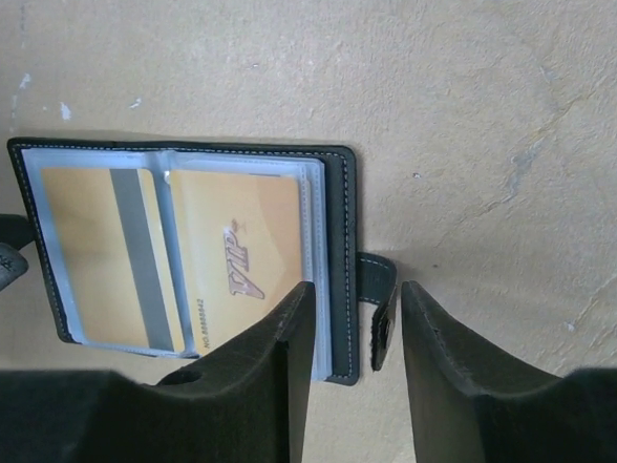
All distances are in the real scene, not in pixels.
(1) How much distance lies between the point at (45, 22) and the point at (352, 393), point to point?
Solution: Estimated: 20.0 cm.
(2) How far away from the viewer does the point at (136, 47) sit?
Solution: It's roughly 18.6 cm from the lens.
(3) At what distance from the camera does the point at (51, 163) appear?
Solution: About 21.1 cm.
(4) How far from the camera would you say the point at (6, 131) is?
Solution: It's about 22.4 cm away.
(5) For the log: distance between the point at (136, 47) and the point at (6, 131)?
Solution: Looks like 8.4 cm.
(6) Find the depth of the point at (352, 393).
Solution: Around 20.4 cm.
